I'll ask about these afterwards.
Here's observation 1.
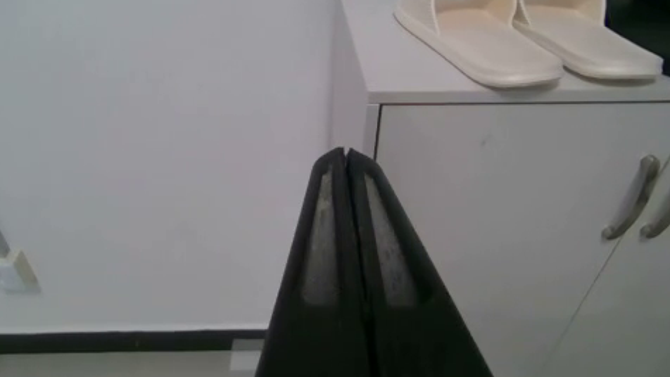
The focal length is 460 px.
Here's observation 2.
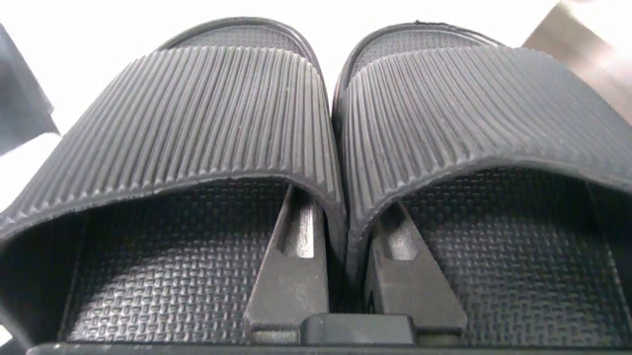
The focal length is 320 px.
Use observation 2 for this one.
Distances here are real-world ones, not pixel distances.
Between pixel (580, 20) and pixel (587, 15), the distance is 10 mm.
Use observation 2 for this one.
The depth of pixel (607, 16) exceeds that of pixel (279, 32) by 246 mm.
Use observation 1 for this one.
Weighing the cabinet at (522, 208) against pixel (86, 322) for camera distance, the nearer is the cabinet at (522, 208).
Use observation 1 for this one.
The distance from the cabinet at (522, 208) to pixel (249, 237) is 532 mm.
